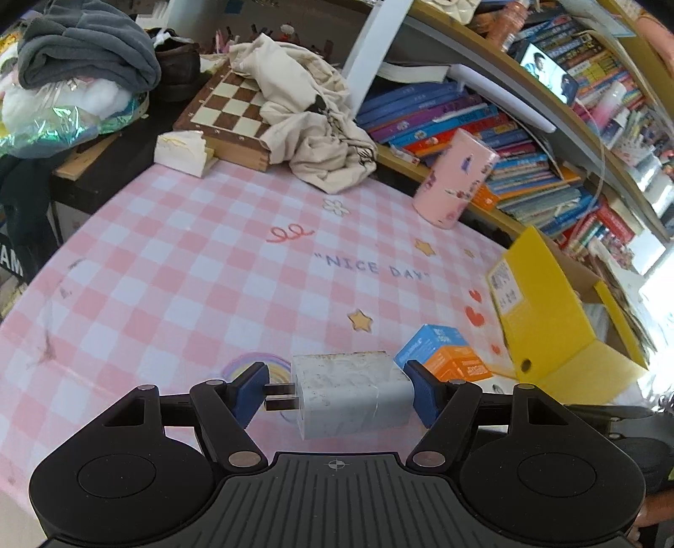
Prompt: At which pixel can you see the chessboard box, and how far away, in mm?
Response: (228, 114), 370 millimeters

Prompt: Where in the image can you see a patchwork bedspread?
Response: No patchwork bedspread visible

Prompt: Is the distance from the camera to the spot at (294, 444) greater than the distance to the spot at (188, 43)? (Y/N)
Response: N

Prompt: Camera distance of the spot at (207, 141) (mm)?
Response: 363 millimeters

